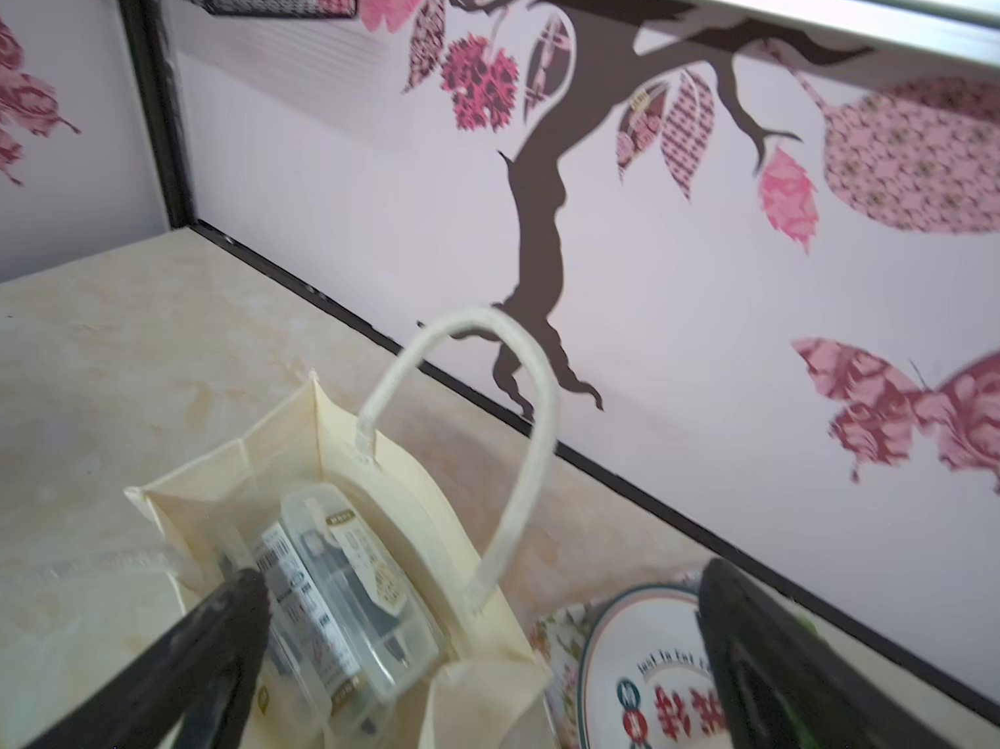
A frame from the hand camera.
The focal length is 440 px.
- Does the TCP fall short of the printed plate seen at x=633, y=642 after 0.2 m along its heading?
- No
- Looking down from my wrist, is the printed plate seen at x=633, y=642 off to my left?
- No
